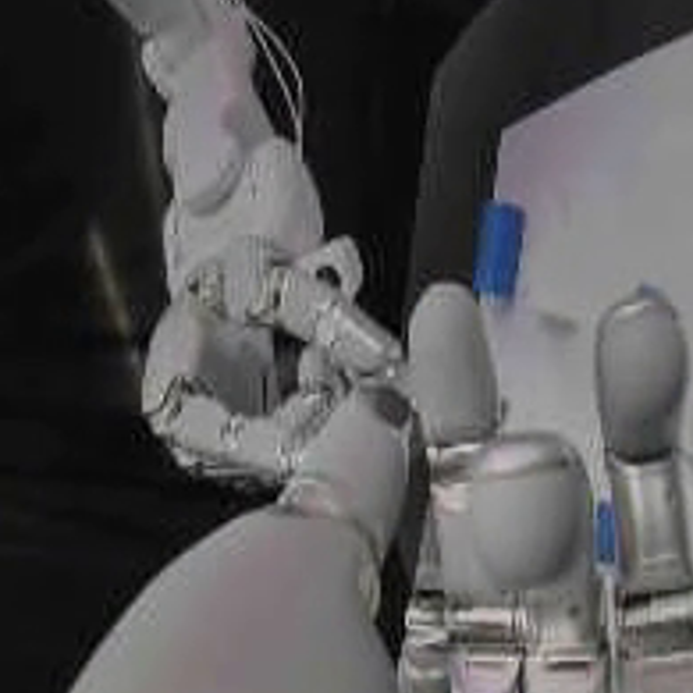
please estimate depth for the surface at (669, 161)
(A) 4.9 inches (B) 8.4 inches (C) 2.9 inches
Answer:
B
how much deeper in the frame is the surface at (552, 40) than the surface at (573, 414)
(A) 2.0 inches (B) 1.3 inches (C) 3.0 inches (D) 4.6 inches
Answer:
C
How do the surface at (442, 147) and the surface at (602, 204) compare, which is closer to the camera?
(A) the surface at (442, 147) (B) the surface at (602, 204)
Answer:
B
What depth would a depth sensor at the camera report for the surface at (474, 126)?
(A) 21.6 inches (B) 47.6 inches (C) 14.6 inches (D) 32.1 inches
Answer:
A
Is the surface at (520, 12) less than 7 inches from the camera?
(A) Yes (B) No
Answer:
B
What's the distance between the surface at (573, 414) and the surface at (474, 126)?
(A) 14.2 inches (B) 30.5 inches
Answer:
A
